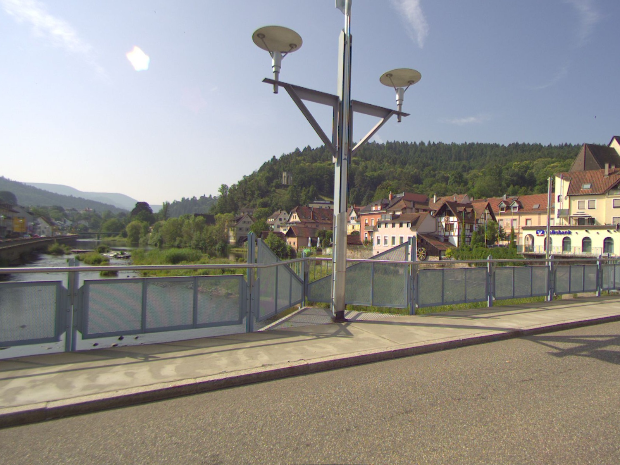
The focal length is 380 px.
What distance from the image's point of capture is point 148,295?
5.30 metres

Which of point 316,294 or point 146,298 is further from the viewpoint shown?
point 316,294

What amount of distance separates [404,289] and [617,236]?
53.9 meters

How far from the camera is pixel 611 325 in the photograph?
6575 mm

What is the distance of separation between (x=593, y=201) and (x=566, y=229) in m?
13.9

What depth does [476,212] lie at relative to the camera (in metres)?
77.6

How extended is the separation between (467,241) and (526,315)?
7428 centimetres

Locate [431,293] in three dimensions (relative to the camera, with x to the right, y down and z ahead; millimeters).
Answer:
(2450, 1191, 7551)

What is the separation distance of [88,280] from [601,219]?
72.7m

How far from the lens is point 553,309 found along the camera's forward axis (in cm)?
745

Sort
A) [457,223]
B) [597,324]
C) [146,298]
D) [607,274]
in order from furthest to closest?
[457,223] → [607,274] → [597,324] → [146,298]

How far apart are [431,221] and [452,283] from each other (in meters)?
73.0

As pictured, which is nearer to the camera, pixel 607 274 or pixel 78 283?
pixel 78 283

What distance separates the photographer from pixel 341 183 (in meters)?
6.59

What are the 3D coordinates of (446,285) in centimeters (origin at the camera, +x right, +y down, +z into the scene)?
(283, 105, 773)

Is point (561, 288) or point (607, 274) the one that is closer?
point (561, 288)

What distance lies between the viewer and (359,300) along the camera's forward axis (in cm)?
755

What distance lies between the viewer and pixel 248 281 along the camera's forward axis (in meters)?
5.86

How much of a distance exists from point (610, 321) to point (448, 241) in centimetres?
7104

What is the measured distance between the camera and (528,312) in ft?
23.8

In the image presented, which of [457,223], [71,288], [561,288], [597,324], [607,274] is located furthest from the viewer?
[457,223]

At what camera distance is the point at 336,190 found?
662 centimetres

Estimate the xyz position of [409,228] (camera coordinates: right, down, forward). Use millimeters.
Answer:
(20137, -766, 75884)
